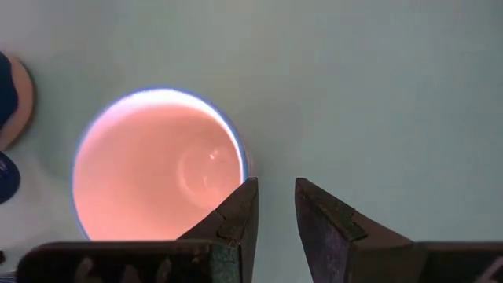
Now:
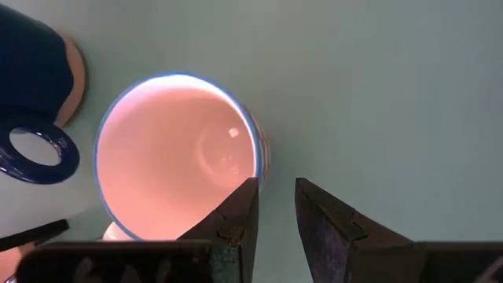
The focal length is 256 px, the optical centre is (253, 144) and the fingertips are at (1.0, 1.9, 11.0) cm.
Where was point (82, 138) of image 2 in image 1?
[27, 162]
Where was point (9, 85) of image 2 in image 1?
out of view
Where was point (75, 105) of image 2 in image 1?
[19, 127]
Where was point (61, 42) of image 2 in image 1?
[6, 60]
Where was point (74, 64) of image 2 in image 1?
[19, 81]
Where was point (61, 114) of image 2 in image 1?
[3, 136]
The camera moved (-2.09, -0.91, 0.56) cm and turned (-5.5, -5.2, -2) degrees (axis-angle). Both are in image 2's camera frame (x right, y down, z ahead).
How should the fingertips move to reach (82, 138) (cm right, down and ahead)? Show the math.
In image 1: (27, 162)
Lens distortion: small
Corrected for the turn = (27, 162) rotated by (5.5, 5.2, 2) degrees = (65, 130)
Parallax in x = 65 - 82 = -17 px
Pixels from centre = 65 - 253 = -188 px
Depth = (focal length * move right - pixels from centre * move ahead) / parallax = (256 * (-2.09) - (-188) * 0.56) / (-17) = (-535.04 - (-105.28)) / (-17) = -429.76 / (-17) = 25.3 cm
Right of the camera ~ -17.1 cm
Down from the camera ~ -0.5 cm
From the fingertips = (right, down, depth) - fingertips = (-17.1, -0.5, 25.3) - (1.0, 1.9, 11.0) = (-18.1, -2.4, 14.3) cm
Is that point where the fingertips would close? no
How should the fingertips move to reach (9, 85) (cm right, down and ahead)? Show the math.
In image 1: out of view, so can't triangulate
Estimated depth ~ 17.7 cm
Right of the camera ~ -17.1 cm
Down from the camera ~ -4.1 cm
From the fingertips = (right, down, depth) - fingertips = (-17.1, -4.1, 17.7) - (1.0, 1.9, 11.0) = (-18.1, -6.0, 6.7) cm
Is that point where the fingertips would close? no
